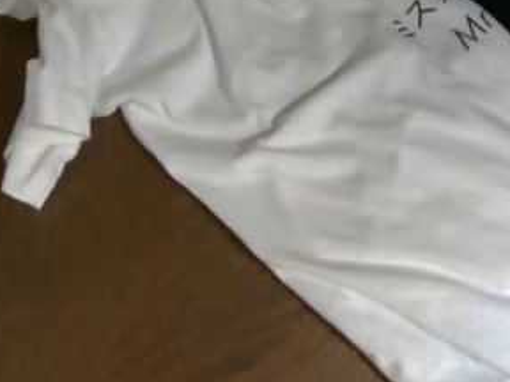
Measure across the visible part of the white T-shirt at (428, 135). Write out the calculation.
True size ≈ 18.4 cm
Endpoints: (322, 313), (496, 24)
Size in the image = √((496 - 322)² + (313 - 24)²) = 337 px
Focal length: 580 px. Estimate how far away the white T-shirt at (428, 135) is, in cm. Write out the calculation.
Depth = focal length × true size / size in the image = 580 × 18.4 / 337 = 31.7 cm
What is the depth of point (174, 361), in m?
0.314
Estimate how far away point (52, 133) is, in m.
0.311
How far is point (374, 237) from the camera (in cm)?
30.2
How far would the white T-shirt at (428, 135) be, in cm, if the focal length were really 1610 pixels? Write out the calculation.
Depth = focal length × true size / size in the image = 1610 × 18.4 / 337 = 87.9 cm
